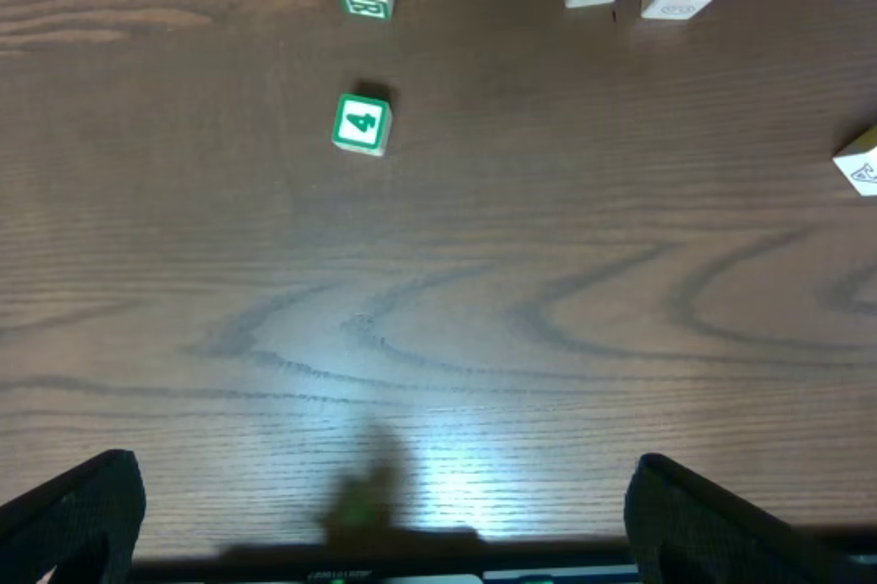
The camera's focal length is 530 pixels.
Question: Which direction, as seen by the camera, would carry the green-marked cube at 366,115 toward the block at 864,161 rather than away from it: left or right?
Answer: Right

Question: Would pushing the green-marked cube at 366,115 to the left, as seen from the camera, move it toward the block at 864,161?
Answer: No

